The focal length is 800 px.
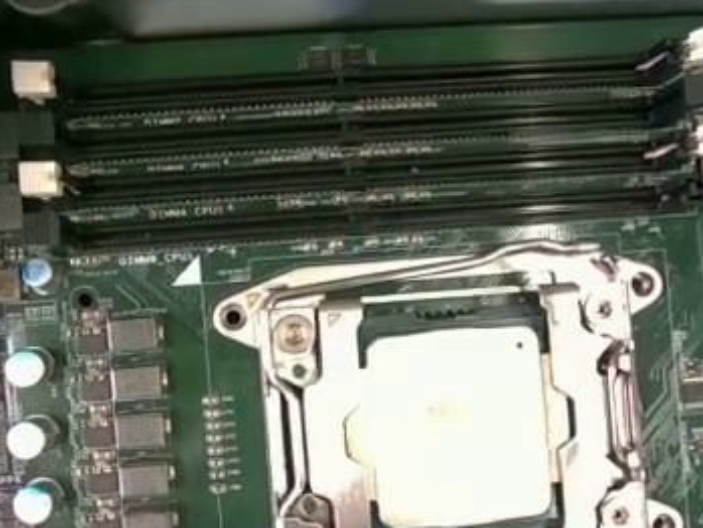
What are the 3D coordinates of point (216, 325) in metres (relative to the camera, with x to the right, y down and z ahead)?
(-0.030, 0.014, 0.173)

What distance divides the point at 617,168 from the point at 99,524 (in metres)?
0.140

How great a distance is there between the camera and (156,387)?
0.165 m

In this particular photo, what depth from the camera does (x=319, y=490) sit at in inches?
6.60

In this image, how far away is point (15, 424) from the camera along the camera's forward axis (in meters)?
0.167

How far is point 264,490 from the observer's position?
0.172 metres

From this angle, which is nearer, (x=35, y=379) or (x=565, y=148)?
(x=35, y=379)

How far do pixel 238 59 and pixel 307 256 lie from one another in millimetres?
47

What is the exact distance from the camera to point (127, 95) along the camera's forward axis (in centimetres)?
17.4

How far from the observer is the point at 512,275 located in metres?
0.181

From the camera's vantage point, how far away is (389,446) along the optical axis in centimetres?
16.9

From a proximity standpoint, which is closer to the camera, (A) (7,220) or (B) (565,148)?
(A) (7,220)

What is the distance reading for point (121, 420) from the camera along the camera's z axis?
163 mm

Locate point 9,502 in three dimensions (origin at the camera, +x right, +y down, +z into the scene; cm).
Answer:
(-7.4, 5.2, 16.5)

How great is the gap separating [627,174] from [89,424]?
0.133 metres

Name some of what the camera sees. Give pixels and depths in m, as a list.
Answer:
- cpu cover (597, 363): 0.178 m

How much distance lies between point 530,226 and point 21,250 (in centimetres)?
11.3
